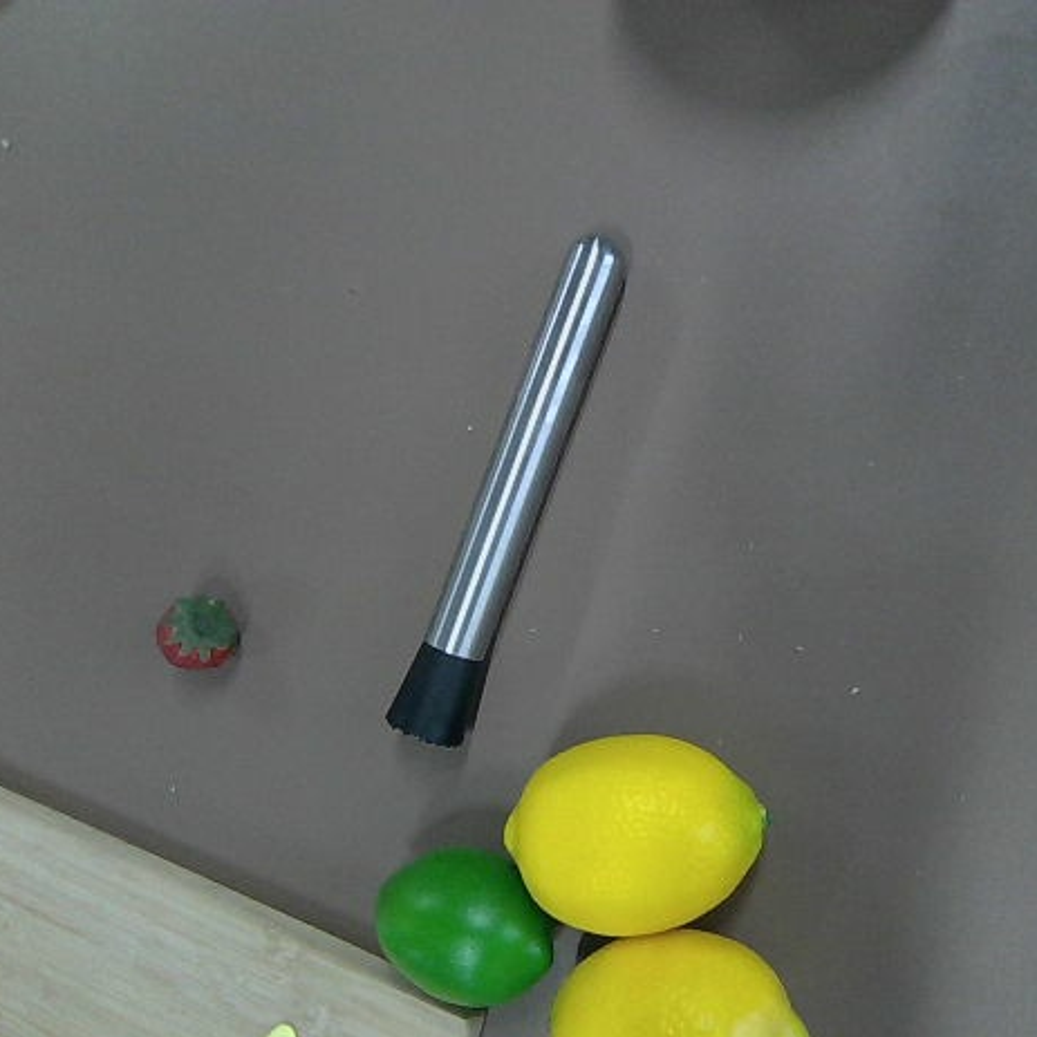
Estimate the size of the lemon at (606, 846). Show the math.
Physical size ≈ 8.0 cm
Opposite edges: (530, 887), (738, 777)
Apparent size = √((738 - 530)² + (887 - 777)²) = 235 px
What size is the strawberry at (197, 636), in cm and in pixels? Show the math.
Physical size ≈ 3.0 cm
Opposite edges: (197, 596), (197, 668)
Apparent size = 668 - 596 = 72 px
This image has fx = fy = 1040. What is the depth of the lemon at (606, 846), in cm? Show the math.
Depth = focal length · physical size / apparent size = 1040 · 8.0 / 235 = 35.4 cm
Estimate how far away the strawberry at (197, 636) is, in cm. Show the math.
Depth = focal length · physical size / apparent size = 1040 · 3.0 / 72 = 43.3 cm
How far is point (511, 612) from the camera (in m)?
0.418
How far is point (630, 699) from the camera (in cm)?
40.0
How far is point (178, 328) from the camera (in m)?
0.478
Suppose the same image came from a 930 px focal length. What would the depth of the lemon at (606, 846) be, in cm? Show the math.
Depth = focal length · physical size / apparent size = 930 · 8.0 / 235 = 31.7 cm
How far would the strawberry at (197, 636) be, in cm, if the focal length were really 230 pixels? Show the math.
Depth = focal length · physical size / apparent size = 230 · 3.0 / 72 = 9.6 cm
